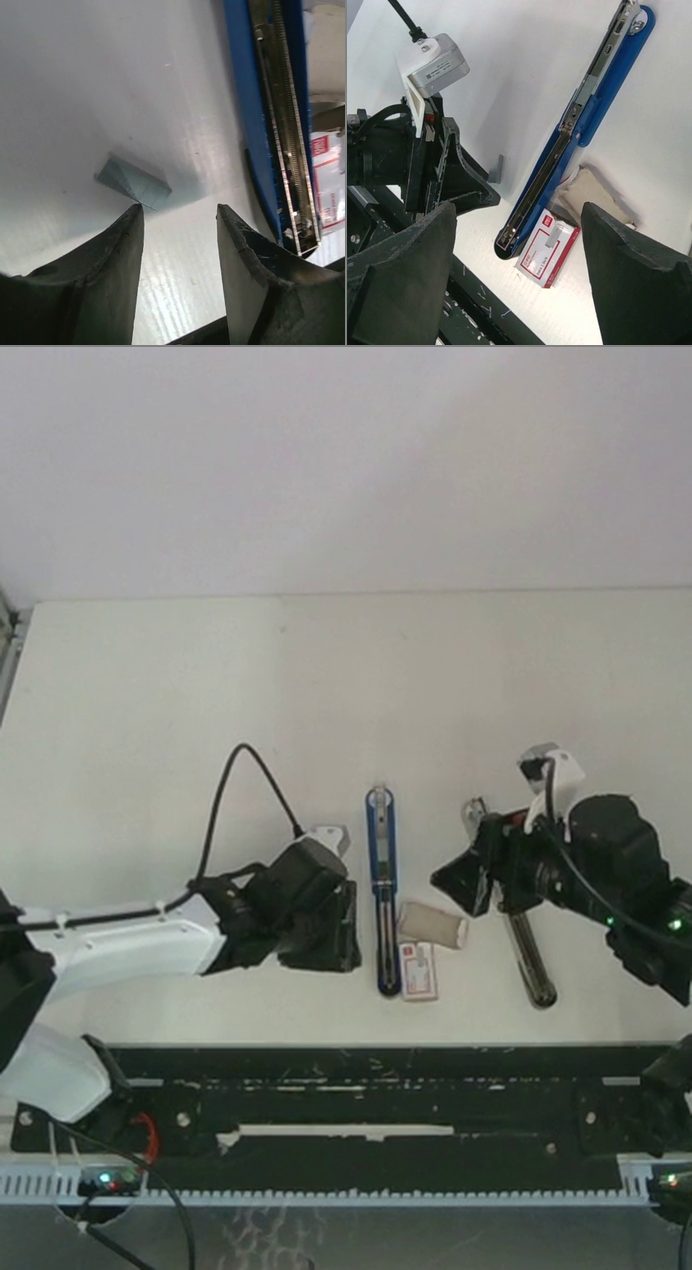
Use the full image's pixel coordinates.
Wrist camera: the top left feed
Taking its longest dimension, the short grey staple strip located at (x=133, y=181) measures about 1.4 inches.
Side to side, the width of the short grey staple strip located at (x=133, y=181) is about 0.6 inches.
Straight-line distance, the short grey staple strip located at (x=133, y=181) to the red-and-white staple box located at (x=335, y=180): 4.2 inches.
